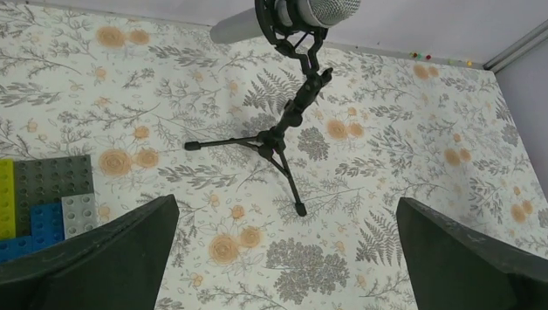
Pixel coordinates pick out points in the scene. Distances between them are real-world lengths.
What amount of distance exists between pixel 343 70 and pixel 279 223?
1.116 ft

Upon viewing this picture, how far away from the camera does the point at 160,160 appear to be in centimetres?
52.2

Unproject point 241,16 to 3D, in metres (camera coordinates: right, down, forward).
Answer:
(-0.036, -0.153, 0.417)

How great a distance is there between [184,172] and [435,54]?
0.66 metres

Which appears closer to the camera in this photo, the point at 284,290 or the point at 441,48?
the point at 284,290

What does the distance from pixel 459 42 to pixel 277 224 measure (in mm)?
617

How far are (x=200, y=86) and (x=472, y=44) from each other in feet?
2.13

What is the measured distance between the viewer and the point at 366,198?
0.62 metres

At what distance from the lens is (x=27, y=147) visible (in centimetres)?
46.9

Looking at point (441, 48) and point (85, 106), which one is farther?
point (441, 48)

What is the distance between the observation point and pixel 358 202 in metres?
0.61

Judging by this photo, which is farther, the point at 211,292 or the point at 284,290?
the point at 284,290

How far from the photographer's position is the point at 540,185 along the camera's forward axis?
822mm

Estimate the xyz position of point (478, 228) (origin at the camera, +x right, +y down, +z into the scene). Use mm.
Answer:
(385, 138, 684)

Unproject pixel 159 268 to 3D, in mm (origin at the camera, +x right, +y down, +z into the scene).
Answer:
(-39, 39, 131)

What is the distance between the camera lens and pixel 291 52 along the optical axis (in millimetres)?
386

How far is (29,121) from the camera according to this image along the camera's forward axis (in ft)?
1.58

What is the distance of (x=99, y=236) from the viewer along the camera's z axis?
0.330 ft

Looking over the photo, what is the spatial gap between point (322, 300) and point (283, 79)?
0.37 metres

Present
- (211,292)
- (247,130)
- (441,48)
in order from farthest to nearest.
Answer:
(441,48), (247,130), (211,292)

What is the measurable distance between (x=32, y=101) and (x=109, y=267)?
49.0 cm

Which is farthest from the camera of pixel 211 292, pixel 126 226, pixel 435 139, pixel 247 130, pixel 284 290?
pixel 435 139

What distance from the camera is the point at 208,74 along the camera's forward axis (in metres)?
0.60
